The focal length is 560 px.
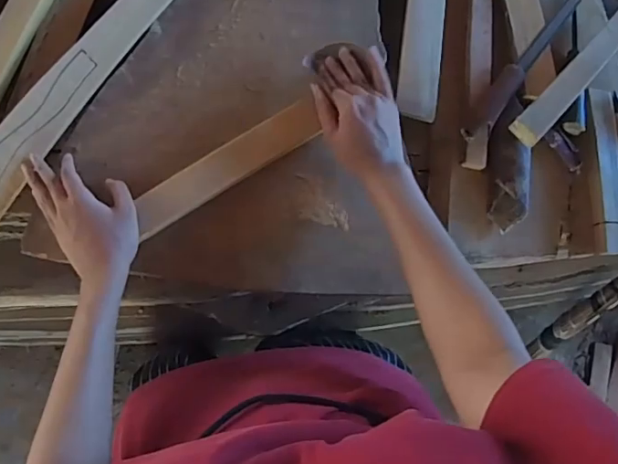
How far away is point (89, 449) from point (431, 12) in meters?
0.63

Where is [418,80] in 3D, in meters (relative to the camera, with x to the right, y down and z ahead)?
(0.134, -0.181, 0.650)

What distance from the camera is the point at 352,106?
549 mm

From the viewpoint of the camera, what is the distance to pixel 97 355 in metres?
0.46

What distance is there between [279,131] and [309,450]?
391 mm

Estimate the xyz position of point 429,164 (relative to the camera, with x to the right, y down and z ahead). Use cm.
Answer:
(14.6, -8.1, 66.4)

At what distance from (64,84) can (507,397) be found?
1.776ft

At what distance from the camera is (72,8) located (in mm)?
632

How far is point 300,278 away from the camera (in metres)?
0.60

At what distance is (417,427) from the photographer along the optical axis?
297 millimetres

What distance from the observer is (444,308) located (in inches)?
18.48

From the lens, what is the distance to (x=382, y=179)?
0.56 meters

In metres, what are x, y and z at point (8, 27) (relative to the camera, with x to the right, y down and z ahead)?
(-0.357, -0.248, 0.572)

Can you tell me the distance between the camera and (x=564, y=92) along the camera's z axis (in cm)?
63.0

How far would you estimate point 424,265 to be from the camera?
49.4cm
